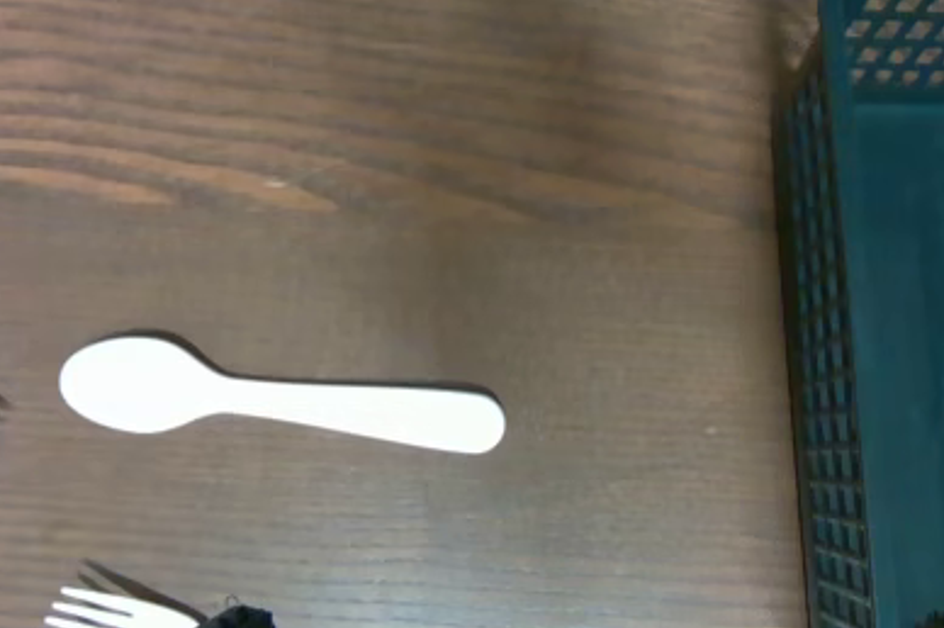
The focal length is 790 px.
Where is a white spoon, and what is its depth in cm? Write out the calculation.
Pixel: (137, 385)
Opposite edges: (61, 379), (501, 406)
Span in the image = sqrt((501 - 61)^2 + (406 - 379)^2) = 441 px
Real span ≈ 15.9 cm
Distance from the camera = focal length * real span / span in the image = 790 * 15.9 / 441 = 28.5 cm
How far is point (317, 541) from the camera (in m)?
0.291
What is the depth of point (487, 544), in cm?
29.9
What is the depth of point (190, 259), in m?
0.296
